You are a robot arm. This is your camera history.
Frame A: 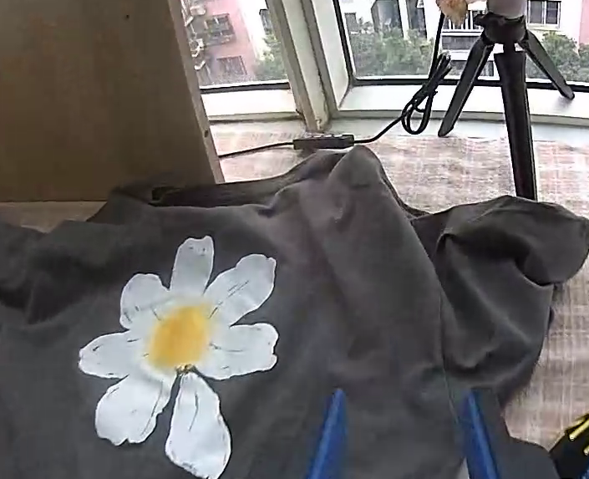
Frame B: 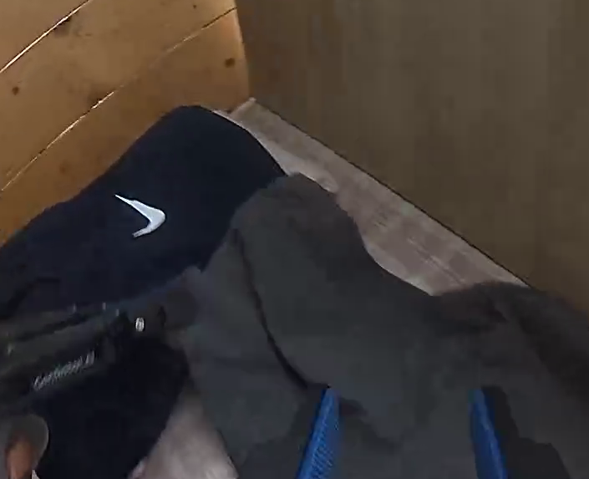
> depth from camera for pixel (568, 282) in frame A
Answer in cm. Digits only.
35.3
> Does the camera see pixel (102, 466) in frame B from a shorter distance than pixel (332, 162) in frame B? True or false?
true
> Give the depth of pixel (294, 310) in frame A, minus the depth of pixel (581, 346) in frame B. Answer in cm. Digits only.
16.9
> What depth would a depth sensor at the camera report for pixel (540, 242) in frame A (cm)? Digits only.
36.3
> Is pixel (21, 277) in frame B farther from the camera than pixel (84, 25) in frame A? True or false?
false
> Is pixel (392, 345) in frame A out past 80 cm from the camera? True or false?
false
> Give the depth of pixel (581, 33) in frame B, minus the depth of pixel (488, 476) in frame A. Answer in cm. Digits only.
9.0
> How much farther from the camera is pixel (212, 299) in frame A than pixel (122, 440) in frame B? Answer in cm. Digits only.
13.9
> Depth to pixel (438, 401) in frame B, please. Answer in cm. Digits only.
26.2
